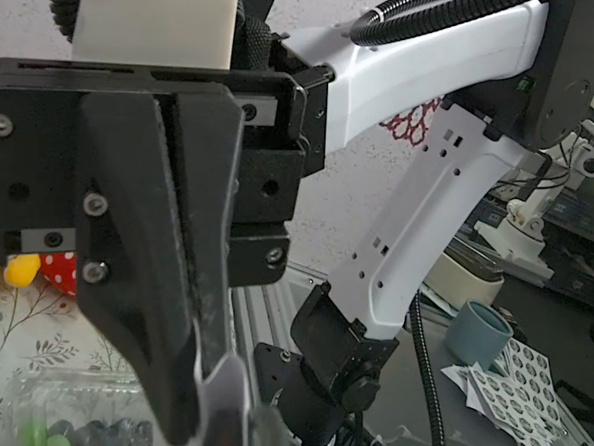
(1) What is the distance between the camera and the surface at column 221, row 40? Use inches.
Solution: 6.2 inches.
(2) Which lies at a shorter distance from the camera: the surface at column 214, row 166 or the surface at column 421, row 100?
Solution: The surface at column 214, row 166.
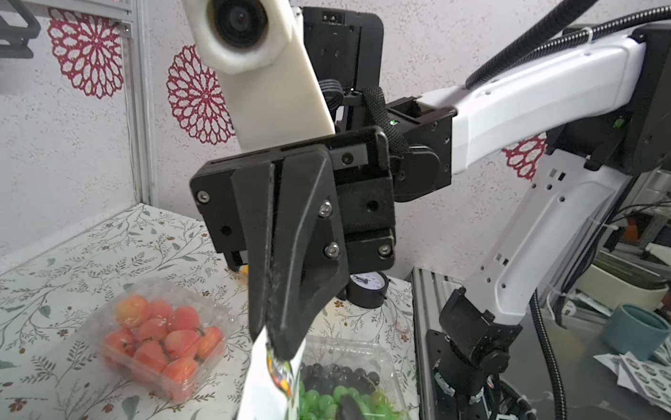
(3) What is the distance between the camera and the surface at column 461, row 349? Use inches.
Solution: 17.5 inches.
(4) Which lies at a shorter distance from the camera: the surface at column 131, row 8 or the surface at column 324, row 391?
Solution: The surface at column 324, row 391.
